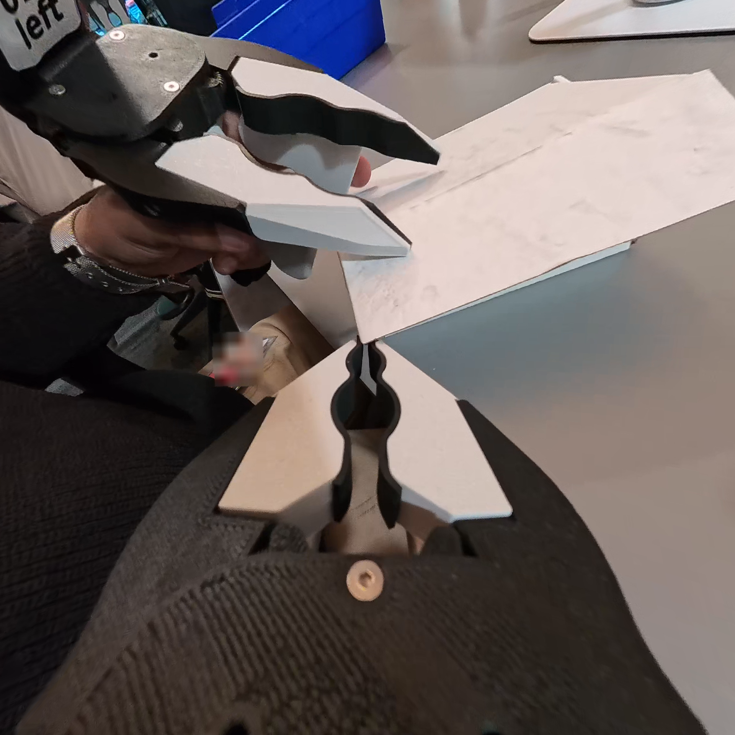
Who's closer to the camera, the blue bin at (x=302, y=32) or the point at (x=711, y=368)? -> Of the blue bin at (x=302, y=32) and the point at (x=711, y=368), nearest the camera position is the point at (x=711, y=368).
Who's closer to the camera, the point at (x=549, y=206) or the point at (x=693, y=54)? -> Of the point at (x=549, y=206) and the point at (x=693, y=54), nearest the camera position is the point at (x=549, y=206).
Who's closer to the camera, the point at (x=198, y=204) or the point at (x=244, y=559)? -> Of the point at (x=198, y=204) and the point at (x=244, y=559), nearest the camera position is the point at (x=244, y=559).
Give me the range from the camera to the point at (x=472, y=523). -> The depth of the point at (x=472, y=523) is 0.062 m.
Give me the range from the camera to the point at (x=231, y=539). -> The point at (x=231, y=539) sits 0.059 m from the camera.
